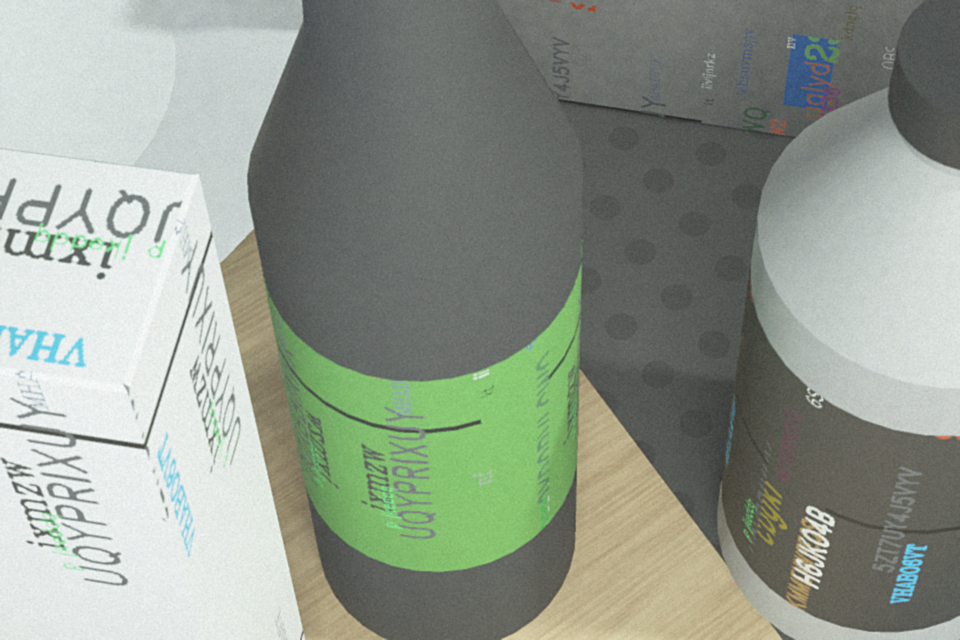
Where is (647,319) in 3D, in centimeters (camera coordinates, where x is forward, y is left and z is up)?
(52.3, -4.1, 0.0)

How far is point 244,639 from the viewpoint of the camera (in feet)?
1.304

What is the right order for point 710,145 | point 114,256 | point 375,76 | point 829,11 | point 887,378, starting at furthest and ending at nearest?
1. point 710,145
2. point 829,11
3. point 887,378
4. point 375,76
5. point 114,256

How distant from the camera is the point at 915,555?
42.8 cm

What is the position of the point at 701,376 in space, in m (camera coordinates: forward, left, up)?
(0.513, -0.054, -0.014)

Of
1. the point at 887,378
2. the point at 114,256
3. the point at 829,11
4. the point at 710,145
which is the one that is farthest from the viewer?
the point at 710,145

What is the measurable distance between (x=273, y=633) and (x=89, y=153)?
0.580 feet

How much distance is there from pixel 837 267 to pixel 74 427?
14.2cm

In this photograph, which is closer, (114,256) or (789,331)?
(114,256)

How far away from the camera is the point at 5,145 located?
1.817ft

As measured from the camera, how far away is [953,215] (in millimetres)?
362

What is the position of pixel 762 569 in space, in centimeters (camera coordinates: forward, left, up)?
(46.2, -6.2, -5.4)

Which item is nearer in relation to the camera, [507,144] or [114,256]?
[114,256]

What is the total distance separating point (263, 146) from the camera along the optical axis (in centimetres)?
36.6

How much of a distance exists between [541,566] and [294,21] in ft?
0.585

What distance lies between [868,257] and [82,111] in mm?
259

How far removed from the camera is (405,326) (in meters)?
0.365

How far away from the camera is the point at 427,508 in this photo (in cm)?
41.9

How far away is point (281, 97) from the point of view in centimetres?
35.6

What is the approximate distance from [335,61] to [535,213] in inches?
1.87

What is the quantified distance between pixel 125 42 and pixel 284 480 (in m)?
0.142

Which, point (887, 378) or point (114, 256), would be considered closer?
point (114, 256)

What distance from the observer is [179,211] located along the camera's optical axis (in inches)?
12.42
